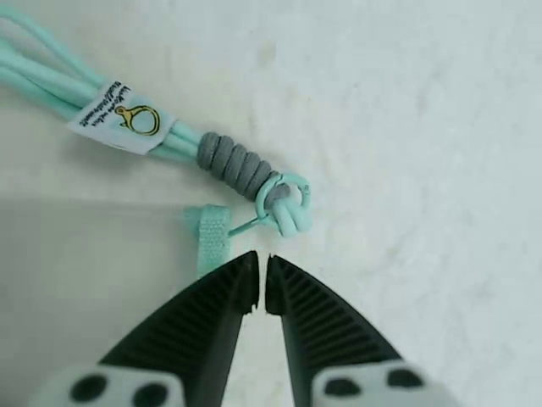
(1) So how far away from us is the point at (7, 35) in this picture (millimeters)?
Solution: 168 millimeters
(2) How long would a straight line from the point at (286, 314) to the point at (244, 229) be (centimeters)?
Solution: 7.2 centimeters
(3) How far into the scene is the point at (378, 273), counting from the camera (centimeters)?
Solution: 19.1 centimeters
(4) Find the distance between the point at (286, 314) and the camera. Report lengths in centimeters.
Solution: 10.4 centimeters
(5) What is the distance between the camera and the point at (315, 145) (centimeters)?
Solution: 18.2 centimeters
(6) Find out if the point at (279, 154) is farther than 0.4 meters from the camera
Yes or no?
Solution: No
